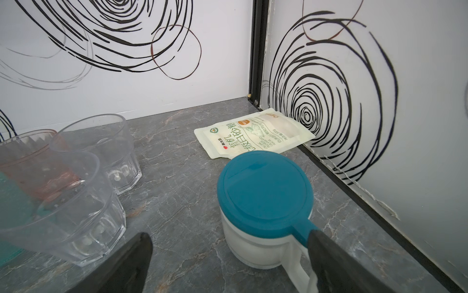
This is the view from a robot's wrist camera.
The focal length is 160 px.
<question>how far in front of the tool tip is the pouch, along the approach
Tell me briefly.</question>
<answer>10 inches in the pointing direction.</answer>
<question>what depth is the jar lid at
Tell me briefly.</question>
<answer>Roughly 6 inches.</answer>
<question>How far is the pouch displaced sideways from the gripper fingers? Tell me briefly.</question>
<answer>2 inches to the right, more or less.</answer>
